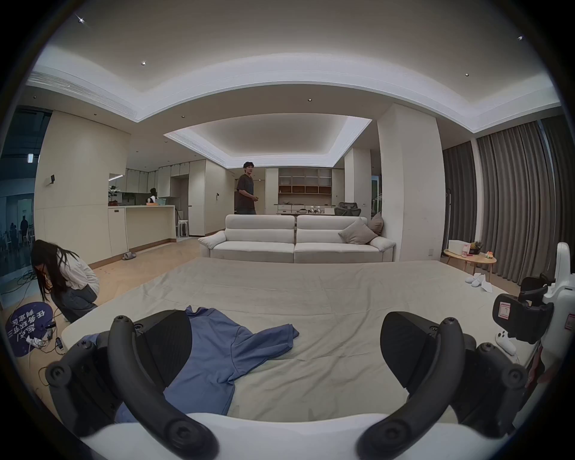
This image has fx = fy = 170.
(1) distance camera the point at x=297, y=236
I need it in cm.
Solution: 259.6 cm
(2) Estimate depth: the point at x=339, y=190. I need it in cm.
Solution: 585.9 cm
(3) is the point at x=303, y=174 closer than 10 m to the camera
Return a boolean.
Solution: true
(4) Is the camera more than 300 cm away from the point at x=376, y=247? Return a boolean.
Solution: false
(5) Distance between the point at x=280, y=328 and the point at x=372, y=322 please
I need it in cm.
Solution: 31.0 cm
